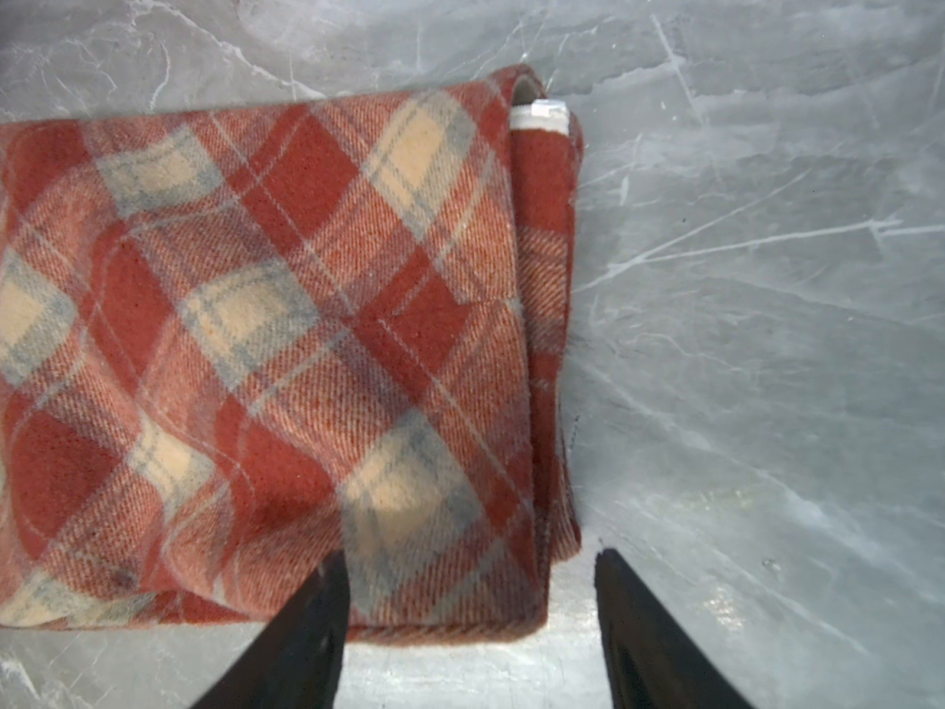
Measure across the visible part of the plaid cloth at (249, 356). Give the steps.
Real span ≈ 19.5 cm
Endpoints: (249, 109), (249, 618)
Apparent span = 618 - 109 = 509 px
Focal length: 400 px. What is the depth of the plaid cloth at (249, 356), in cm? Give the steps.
Distance = focal length · real span / apparent span = 400 · 19.5 / 509 = 15.3 cm
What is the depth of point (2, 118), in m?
0.253
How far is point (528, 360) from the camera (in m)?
0.137
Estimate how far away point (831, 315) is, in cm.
14.4
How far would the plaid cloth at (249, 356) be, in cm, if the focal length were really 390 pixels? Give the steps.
Distance = focal length · real span / apparent span = 390 · 19.5 / 509 = 14.9 cm
